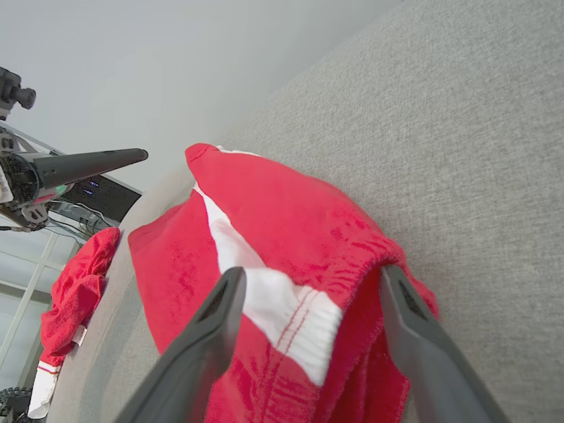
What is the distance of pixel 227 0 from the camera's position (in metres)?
0.550

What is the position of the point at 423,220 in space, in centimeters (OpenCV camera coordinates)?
(6.4, 0.4, 14.4)

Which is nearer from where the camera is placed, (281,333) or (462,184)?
(281,333)

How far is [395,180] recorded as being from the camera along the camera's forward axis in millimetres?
168

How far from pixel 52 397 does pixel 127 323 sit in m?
0.271

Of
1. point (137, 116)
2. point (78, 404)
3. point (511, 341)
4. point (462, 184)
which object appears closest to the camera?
point (511, 341)

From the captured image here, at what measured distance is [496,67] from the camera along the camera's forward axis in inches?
6.20

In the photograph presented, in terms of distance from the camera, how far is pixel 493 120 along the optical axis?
14.3 centimetres

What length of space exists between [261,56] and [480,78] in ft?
1.760

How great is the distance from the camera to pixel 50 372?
1.688ft

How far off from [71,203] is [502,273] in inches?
62.51

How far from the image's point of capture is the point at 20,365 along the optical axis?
1950 millimetres

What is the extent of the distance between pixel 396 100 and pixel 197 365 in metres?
0.186

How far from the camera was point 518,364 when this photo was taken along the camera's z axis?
0.097 metres

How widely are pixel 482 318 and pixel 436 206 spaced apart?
5.2 cm

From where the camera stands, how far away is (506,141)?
0.441 feet

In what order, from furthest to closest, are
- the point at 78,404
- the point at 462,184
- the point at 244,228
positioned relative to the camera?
the point at 78,404, the point at 244,228, the point at 462,184

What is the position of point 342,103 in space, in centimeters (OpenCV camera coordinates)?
(4.5, -8.1, 24.6)

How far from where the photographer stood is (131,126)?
86.4 cm

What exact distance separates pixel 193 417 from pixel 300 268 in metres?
0.073

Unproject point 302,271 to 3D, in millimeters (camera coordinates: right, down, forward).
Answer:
(8, 24, 130)

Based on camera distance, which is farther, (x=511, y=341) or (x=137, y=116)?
(x=137, y=116)

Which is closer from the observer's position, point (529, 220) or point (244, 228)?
point (529, 220)
